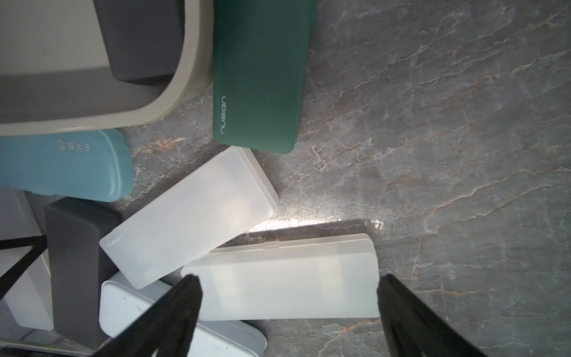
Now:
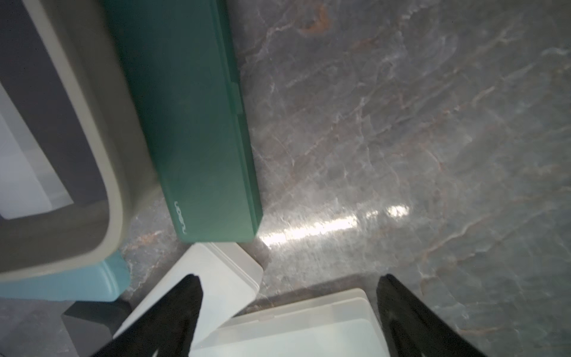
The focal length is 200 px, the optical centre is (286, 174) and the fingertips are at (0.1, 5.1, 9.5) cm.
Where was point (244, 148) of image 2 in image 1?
[305, 60]
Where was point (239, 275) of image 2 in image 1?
[263, 191]
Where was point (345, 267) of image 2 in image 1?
[359, 210]
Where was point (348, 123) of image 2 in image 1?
[402, 67]
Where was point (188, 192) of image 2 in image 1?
[239, 91]
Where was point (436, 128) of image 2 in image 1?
[475, 90]
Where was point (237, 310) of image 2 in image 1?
[245, 230]
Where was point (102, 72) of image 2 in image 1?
out of view
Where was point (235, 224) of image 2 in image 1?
[276, 134]
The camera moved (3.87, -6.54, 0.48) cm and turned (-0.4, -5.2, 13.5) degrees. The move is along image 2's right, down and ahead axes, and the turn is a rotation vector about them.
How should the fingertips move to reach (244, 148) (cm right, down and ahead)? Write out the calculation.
Match in image 1: (305, 60)
Lens distortion: small
With the camera's turn undone = (305, 60) rotated by (0.4, 5.2, -13.5) degrees = (296, 54)
Shift in y = 54 - 148 = -94 px
Pixels from centre = 54 - 174 = -120 px
Depth = (focal length * move down - pixels from centre * move ahead) / shift = (200 * (-6.54) - (-120) * 0.48) / (-94) = (-1308 - (-57.6)) / (-94) = -1250.4 / (-94) = 13.3 cm
Right of the camera = (x - centre x) * depth / focal length = (244 - 286) * 13.3 / 200 = -2.8 cm
Down from the camera = (y - centre y) * depth / focal length = (148 - 174) * 13.3 / 200 = -1.7 cm
From the fingertips = (right, down, depth) - fingertips = (-2.8, -1.7, 13.3) - (0.1, 5.1, 9.5) = (-2.9, -6.8, 3.8) cm
Would the fingertips close on that exact spot? no
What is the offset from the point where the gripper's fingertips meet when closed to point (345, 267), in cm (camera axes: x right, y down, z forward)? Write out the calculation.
Match in image 1: (359, 210)
Lens distortion: small
With the camera's turn undone = (359, 210) rotated by (0.4, 5.2, -13.5) degrees = (387, 189)
Shift in y = 189 - 267 = -78 px
Pixels from centre = 189 - 174 = 15 px
Depth = (focal length * move down - pixels from centre * move ahead) / shift = (200 * (-6.54) - 15 * 0.48) / (-78) = (-1308 - 7.2) / (-78) = -1315.2 / (-78) = 16.9 cm
Right of the camera ≈ 5.0 cm
Down from the camera ≈ 7.3 cm
From the fingertips = (right, down, depth) - fingertips = (5.0, 7.3, 16.9) - (0.1, 5.1, 9.5) = (4.9, 2.2, 7.4) cm
Would the fingertips close on that exact spot? no
